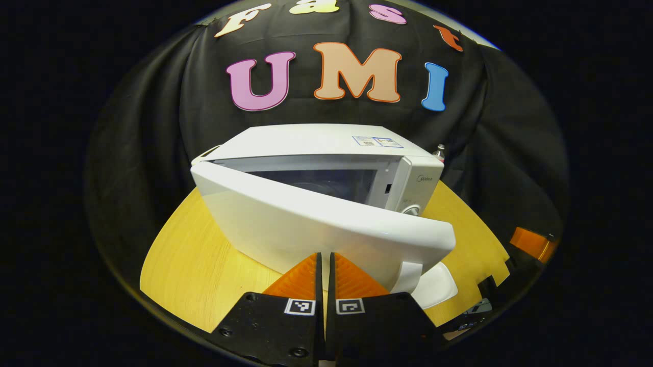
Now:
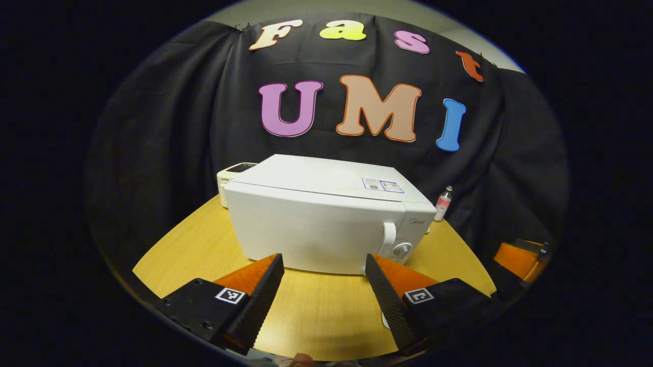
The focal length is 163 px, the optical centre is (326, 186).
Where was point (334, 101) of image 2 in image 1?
[310, 68]
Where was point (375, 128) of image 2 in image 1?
[357, 90]
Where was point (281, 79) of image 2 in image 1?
[250, 56]
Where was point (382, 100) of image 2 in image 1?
[361, 63]
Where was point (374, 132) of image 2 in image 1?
[356, 94]
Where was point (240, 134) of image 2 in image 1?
[212, 117]
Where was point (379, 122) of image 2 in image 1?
[360, 84]
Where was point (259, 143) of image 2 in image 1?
[233, 122]
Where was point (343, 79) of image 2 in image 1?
[317, 47]
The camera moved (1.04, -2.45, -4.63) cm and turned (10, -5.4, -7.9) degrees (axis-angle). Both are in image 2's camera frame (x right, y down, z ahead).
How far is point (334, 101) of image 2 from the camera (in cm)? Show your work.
In image 1: (310, 68)
Lens distortion: too large to triangulate
Depth: about 59.3 cm
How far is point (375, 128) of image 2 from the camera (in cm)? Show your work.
In image 1: (357, 90)
Lens distortion: too large to triangulate
Depth: about 61.2 cm
